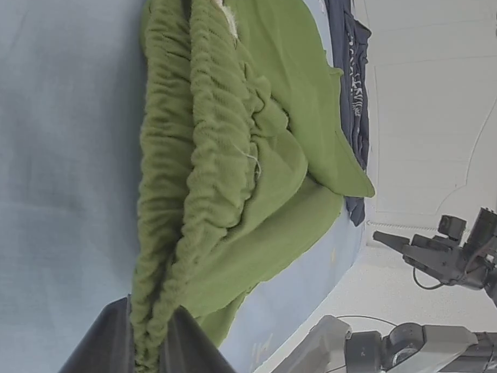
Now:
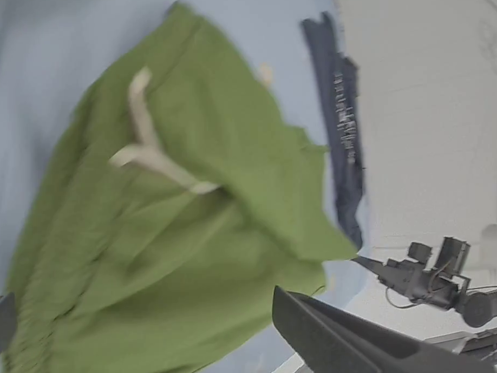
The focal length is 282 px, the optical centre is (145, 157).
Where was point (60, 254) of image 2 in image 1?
moved
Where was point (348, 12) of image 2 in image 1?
out of view
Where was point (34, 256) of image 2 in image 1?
moved
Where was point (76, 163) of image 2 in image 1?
moved
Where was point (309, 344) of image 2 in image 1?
on the gripper
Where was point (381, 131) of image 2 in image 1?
[386, 102]
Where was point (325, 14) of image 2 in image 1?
out of view
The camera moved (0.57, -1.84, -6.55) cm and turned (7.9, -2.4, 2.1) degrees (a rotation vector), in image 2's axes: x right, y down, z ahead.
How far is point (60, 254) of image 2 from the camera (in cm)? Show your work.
Match in image 1: it moved, so can't triangulate
Depth: about 13.8 cm
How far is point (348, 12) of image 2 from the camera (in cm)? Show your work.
Match in image 1: out of view, so can't triangulate
Depth: about 94.0 cm
